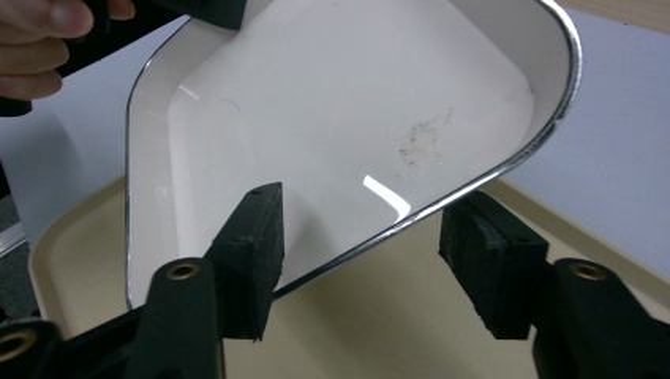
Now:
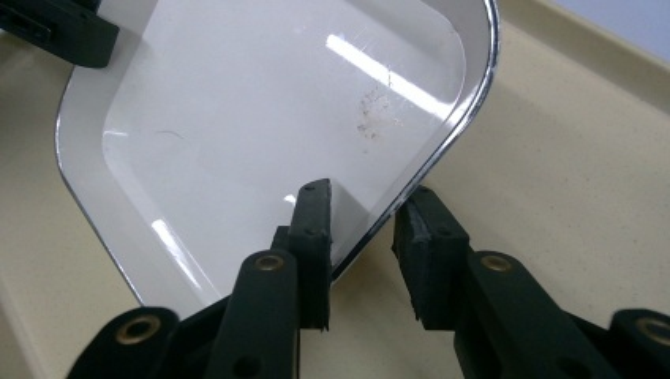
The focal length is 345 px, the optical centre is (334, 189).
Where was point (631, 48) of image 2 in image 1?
[579, 227]
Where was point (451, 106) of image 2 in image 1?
hidden
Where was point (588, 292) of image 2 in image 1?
out of view
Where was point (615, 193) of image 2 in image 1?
hidden
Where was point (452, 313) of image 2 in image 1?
on the gripper
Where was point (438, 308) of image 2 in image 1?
on the gripper
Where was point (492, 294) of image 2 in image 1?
on the gripper
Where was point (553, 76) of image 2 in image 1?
hidden
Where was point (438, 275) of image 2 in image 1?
on the gripper
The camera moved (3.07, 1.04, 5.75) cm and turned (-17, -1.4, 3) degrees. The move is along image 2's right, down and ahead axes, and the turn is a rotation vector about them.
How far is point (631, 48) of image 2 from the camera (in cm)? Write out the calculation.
Match in image 1: (579, 227)
Lens distortion: small
Without the rotation = (579, 227) rotated by (17, 1.4, -3) degrees = (595, 110)
Disparity in y = 110 - 48 = 62 px
Pixels from centre = 110 - 189 = -79 px
Depth = (focal length * move down - pixels from centre * move ahead) / disparity = (345 * 1.04 - (-79) * 5.75) / 62 = (358.8 - (-454.25)) / 62 = 813.05 / 62 = 13.1 cm
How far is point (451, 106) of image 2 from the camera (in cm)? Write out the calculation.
Match in image 1: hidden, so can't triangulate
Depth ≈ 9.5 cm
